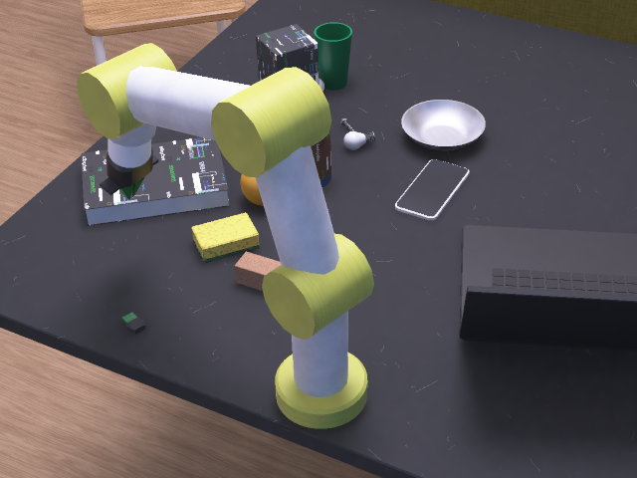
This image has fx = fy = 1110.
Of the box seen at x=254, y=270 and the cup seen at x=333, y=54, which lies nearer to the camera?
box
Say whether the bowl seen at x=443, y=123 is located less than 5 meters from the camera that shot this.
Yes.
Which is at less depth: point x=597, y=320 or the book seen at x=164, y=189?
point x=597, y=320
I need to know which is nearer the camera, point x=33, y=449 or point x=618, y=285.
point x=618, y=285
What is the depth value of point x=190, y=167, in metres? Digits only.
1.78
